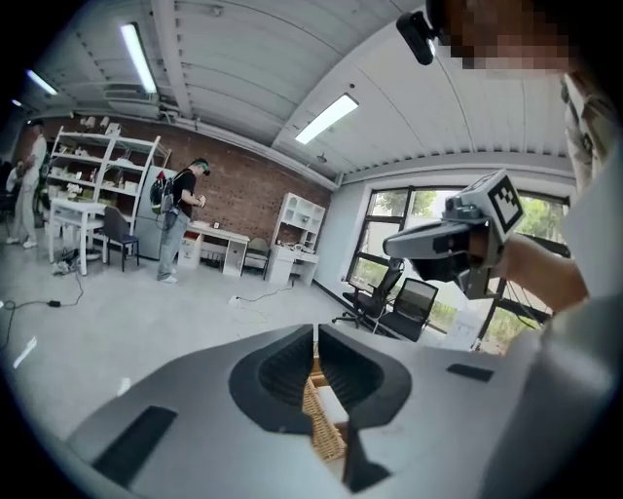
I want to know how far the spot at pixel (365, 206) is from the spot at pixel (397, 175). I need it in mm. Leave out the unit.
935

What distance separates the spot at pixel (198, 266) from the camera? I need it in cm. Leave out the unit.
226.8

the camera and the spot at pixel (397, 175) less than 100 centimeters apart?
No

